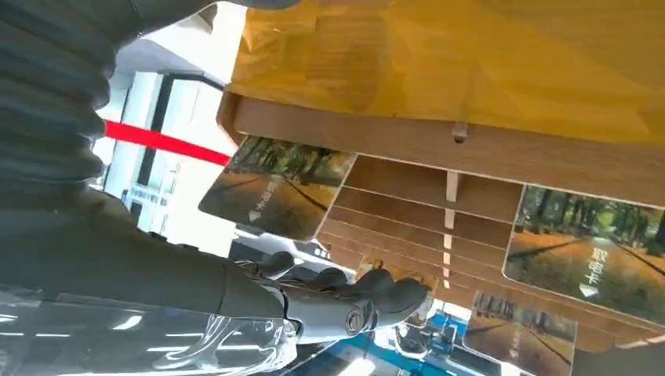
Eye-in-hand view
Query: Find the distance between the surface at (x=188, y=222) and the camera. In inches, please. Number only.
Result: 134.4
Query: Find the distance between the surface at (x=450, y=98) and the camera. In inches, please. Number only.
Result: 4.5
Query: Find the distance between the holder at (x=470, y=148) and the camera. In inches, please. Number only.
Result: 4.3
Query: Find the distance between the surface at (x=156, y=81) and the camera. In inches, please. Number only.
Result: 142.9
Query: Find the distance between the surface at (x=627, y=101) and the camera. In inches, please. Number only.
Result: 3.7
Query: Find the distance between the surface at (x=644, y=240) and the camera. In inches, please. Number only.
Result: 4.2
